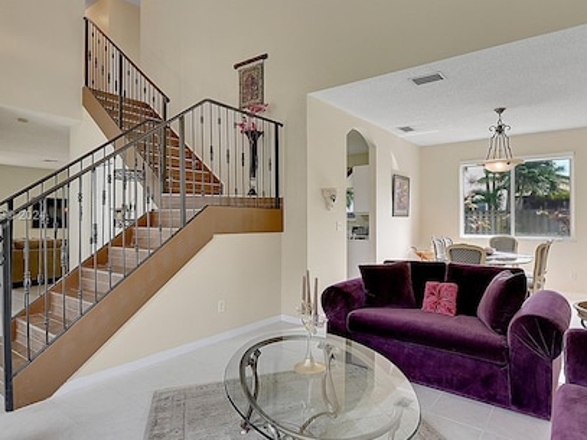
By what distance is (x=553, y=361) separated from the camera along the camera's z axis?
2.43 m

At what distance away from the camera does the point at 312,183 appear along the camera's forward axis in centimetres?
474

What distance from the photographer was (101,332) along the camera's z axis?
3.20 m

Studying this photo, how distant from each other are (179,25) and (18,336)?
16.2 feet

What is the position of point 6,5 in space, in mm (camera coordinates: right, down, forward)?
(-3734, -2824, 5354)

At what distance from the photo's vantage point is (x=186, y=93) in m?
6.12

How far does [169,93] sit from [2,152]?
442 centimetres

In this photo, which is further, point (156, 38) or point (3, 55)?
point (156, 38)

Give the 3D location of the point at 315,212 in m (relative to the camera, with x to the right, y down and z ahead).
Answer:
(0.29, -0.09, 4.78)

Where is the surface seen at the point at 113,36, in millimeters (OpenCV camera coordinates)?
(-3695, -3803, 8288)

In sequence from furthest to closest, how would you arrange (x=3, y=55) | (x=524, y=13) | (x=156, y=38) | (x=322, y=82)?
(x=156, y=38) → (x=3, y=55) → (x=322, y=82) → (x=524, y=13)

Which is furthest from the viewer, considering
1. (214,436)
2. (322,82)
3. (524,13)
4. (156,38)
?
(156,38)

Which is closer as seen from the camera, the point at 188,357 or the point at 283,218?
the point at 188,357

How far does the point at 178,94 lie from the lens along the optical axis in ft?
20.6

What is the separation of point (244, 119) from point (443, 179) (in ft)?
14.6

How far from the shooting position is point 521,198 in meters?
6.68

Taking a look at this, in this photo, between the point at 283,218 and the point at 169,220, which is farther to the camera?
the point at 283,218

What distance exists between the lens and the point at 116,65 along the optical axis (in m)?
7.19

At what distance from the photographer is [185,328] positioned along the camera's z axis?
3850mm

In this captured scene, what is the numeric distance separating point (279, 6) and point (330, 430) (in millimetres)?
4839

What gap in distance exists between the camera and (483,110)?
504 cm

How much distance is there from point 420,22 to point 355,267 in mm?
4168

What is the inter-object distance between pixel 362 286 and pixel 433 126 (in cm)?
356
